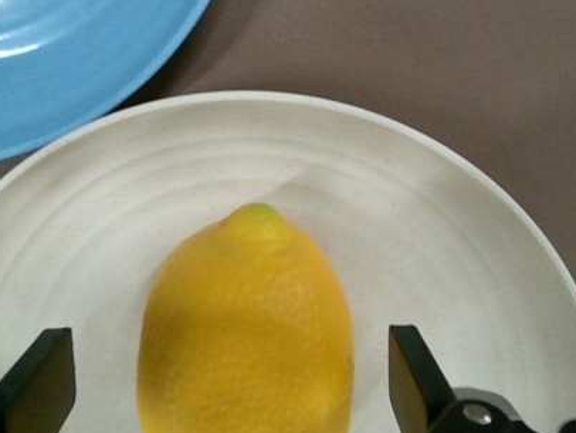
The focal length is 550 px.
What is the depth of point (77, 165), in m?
0.161
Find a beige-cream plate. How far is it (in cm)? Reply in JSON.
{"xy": [449, 220], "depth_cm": 16.8}
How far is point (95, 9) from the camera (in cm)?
17.1
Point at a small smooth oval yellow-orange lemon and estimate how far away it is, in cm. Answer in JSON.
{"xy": [246, 355], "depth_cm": 13.3}
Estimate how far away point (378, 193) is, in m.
0.172
